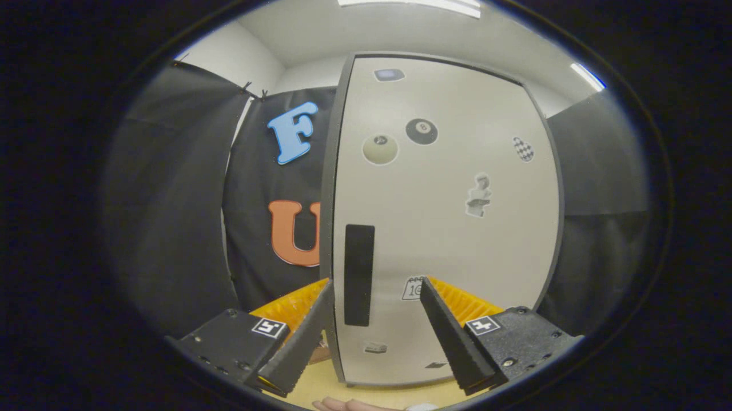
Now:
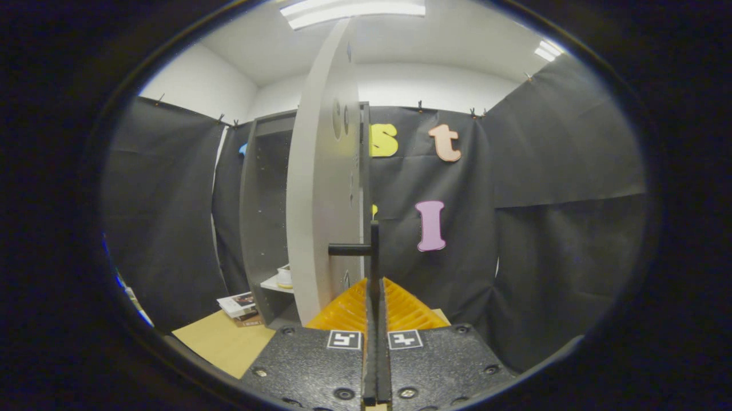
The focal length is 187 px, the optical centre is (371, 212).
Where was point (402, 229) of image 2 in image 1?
hidden
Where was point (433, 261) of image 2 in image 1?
hidden
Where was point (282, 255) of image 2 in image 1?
[332, 263]
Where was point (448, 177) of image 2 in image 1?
hidden
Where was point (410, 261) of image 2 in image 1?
hidden
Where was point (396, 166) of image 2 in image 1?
hidden
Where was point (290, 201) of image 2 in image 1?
moved
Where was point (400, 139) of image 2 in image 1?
hidden
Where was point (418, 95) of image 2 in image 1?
hidden
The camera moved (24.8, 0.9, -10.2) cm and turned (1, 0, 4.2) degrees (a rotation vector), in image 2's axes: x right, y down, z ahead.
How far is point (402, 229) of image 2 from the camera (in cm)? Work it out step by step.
Match in image 1: hidden, so can't triangulate
Depth by eye ≈ 103.6 cm
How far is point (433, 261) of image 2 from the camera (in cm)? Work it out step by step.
Match in image 1: hidden, so can't triangulate
Depth by eye ≈ 100.5 cm
